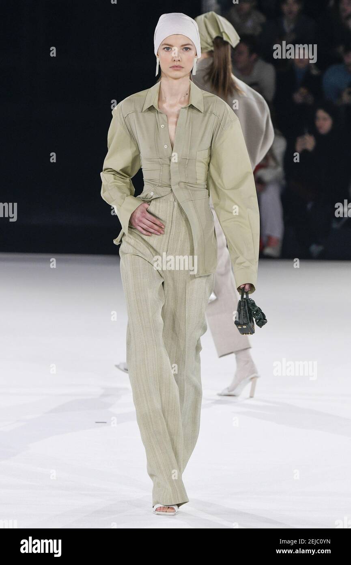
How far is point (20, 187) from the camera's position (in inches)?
712

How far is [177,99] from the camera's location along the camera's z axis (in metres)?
4.70

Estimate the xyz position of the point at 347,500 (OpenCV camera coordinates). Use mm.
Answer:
(428, 542, 4793)

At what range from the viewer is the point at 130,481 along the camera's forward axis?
5105mm

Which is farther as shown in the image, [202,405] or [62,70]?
[62,70]

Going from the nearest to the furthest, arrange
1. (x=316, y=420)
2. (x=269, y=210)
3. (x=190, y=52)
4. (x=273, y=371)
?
(x=190, y=52)
(x=316, y=420)
(x=273, y=371)
(x=269, y=210)

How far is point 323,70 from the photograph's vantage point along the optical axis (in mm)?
17219

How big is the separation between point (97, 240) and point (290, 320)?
716 centimetres

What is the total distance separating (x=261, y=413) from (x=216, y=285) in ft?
2.25

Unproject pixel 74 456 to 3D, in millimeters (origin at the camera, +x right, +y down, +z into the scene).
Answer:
(-293, 506, 5590)

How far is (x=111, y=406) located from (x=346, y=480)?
6.42 ft

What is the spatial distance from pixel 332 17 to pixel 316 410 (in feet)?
34.3

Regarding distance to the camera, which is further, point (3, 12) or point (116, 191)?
point (3, 12)

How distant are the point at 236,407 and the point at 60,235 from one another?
11344 mm

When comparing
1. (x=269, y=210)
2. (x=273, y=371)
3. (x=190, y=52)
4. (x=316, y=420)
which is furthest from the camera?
(x=269, y=210)

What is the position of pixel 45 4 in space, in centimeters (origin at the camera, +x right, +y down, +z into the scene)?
(-118, -251, 1741)

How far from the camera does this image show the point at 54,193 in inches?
707

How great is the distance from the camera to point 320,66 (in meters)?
17.2

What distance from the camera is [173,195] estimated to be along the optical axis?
4.64m

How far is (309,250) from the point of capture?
58.1ft

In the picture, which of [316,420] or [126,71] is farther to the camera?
[126,71]

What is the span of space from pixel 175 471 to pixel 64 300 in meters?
8.19

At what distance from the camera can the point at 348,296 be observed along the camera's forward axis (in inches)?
537
